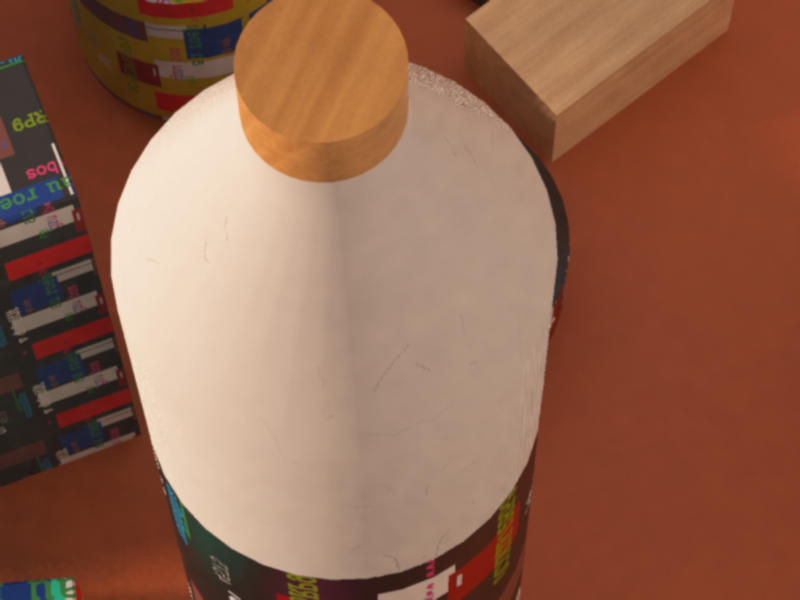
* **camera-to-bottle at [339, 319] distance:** 51.5 centimetres
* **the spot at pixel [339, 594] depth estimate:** 61.8 centimetres
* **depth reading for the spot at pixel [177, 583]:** 76.9 centimetres
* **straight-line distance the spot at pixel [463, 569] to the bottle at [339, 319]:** 13.2 centimetres
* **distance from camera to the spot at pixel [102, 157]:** 82.0 centimetres
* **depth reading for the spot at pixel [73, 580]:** 74.3 centimetres
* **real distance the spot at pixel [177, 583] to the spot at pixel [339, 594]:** 15.9 centimetres
